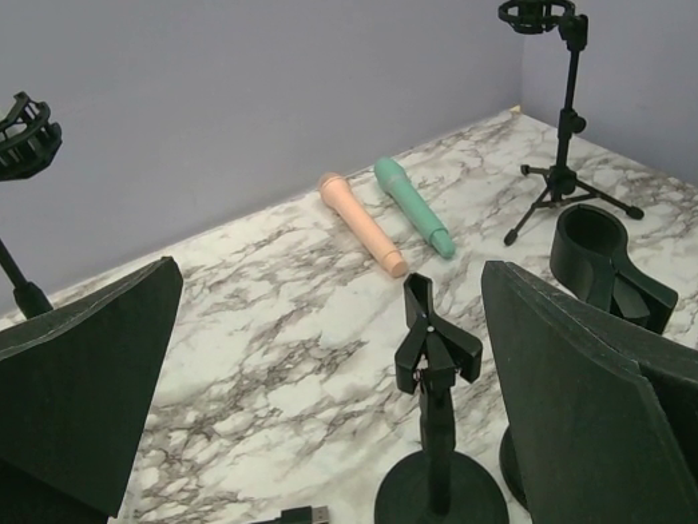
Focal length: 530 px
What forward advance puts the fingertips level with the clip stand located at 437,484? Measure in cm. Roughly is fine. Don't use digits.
one centimetre
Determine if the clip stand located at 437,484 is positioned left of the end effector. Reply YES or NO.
NO
